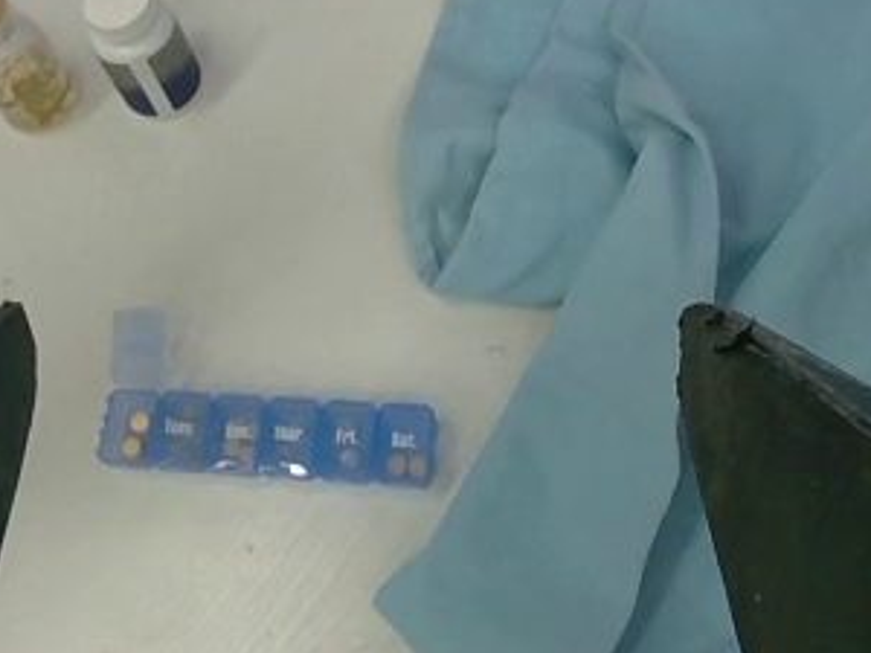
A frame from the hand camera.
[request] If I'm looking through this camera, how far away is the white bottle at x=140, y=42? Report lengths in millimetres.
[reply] 624 mm, roughly.
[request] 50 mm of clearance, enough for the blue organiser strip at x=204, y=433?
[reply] Yes.
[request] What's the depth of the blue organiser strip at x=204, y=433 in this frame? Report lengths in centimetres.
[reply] Maybe 56.6 cm.
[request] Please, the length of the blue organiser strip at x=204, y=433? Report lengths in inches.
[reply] My estimate is 6.7 in.
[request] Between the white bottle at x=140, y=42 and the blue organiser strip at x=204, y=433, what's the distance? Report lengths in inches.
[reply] Somewhere around 8.5 in.
